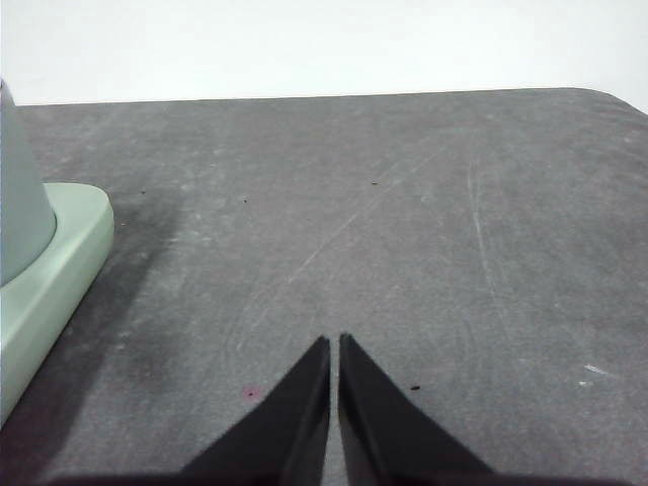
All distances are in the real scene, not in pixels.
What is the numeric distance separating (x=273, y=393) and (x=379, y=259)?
0.856 feet

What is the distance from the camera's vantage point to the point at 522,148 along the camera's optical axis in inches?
20.13

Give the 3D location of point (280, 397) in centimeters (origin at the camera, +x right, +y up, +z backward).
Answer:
(-1.0, -3.0, -8.8)

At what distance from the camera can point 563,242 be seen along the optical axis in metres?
0.360

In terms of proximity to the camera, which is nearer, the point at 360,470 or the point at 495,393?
the point at 360,470

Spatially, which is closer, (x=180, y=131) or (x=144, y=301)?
(x=144, y=301)

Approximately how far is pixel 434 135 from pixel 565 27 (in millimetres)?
283

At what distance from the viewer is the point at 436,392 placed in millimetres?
247

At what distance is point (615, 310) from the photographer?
0.297 m

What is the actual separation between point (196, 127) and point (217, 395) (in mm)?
421

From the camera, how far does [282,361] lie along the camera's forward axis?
0.874ft

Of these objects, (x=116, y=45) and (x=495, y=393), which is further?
(x=116, y=45)

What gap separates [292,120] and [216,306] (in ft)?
1.174

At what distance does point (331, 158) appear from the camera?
0.500m

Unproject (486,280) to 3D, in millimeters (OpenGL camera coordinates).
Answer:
(109, -28, -323)

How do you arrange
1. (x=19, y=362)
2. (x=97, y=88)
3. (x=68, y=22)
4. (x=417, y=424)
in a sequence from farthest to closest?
(x=97, y=88) → (x=68, y=22) → (x=19, y=362) → (x=417, y=424)

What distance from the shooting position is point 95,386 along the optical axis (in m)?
0.254

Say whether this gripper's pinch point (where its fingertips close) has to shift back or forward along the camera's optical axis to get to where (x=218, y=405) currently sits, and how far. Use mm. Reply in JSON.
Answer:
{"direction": "forward", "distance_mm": 119}

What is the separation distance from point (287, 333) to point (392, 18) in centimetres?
51.5

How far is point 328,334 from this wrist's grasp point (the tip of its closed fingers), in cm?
16.3

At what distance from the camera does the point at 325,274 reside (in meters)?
0.332

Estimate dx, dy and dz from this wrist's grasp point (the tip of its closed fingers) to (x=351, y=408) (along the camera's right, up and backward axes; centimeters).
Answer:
(0.3, -0.5, 2.7)

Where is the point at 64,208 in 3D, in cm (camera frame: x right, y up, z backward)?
(-17.9, 2.3, -30.7)

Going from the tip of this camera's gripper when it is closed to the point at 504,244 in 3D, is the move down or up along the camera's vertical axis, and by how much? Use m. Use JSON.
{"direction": "up", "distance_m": 0.027}

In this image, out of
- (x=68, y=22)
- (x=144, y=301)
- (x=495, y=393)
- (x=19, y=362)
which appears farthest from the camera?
(x=68, y=22)

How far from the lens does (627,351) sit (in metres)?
0.268

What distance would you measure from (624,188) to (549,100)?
26.5 cm
